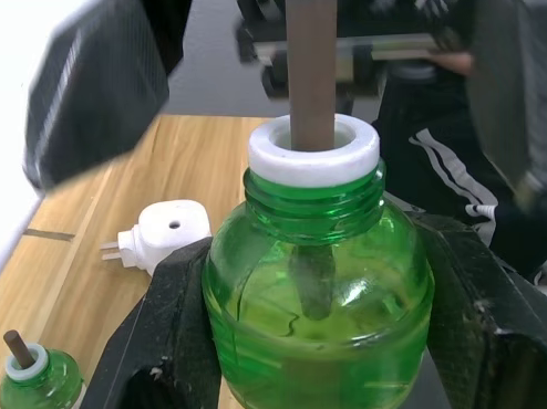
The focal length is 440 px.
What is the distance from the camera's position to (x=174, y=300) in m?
0.071

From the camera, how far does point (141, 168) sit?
1.441 ft

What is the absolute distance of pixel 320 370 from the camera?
0.072 m

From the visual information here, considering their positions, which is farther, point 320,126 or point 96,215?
point 96,215

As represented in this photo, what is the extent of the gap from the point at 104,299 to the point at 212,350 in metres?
0.264

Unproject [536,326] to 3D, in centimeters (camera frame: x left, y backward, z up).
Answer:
(-3.8, -6.2, -1.8)

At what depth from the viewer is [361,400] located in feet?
0.248

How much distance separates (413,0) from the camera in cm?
10.0

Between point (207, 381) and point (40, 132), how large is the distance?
0.050 metres

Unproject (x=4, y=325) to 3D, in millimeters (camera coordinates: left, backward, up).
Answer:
(184, -292, -83)

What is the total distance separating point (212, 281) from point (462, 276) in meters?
0.042

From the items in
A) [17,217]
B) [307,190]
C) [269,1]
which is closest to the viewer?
[307,190]

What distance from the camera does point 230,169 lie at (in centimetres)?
45.0

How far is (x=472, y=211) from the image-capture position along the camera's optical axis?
758mm

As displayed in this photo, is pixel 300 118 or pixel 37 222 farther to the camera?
pixel 37 222

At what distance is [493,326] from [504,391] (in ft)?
0.037

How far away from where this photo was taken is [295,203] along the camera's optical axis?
0.068 m

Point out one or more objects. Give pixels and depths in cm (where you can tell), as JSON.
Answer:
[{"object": "green bottle", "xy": [319, 308]}, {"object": "wooden desk", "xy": [88, 282], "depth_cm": 32.5}]
